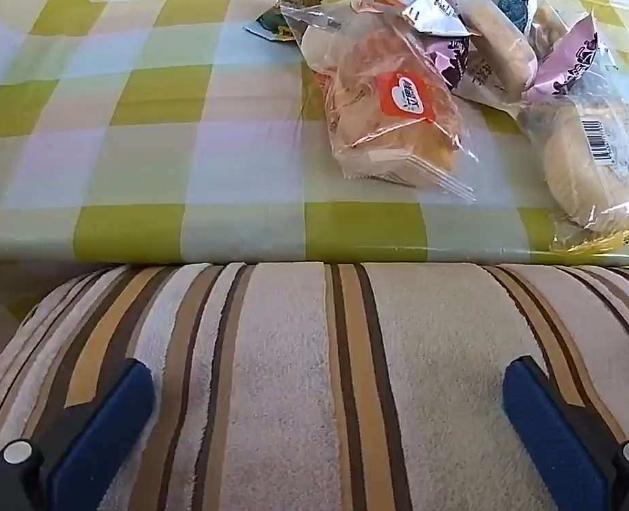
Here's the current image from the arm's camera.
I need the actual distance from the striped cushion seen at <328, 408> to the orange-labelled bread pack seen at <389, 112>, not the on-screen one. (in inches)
About 4.5 inches apart.

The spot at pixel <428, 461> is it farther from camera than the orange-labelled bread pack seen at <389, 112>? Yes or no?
No

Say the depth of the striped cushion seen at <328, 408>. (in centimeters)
Roughly 10.5 centimeters.

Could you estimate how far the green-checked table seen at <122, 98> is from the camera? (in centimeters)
The green-checked table seen at <122, 98> sits about 22.8 centimeters away.

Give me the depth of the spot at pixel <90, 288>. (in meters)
It's roughly 0.168 meters from the lens.

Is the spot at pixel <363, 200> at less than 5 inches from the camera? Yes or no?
No

